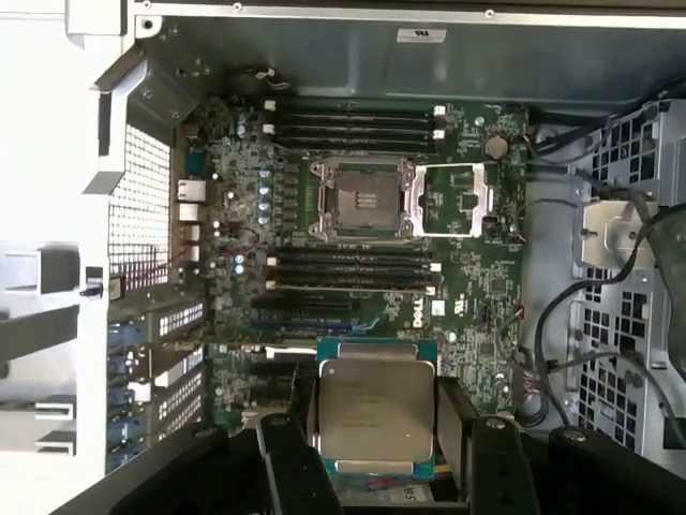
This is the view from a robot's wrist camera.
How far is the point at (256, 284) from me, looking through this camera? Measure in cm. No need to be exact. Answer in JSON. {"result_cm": 39}
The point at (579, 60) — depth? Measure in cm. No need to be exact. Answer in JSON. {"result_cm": 29}
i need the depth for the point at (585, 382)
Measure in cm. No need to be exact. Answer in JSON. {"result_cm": 39}
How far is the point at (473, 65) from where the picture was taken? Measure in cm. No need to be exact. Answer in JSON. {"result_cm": 31}
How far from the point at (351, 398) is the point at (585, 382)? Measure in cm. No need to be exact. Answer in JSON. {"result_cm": 32}
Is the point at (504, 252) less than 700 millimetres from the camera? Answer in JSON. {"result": true}
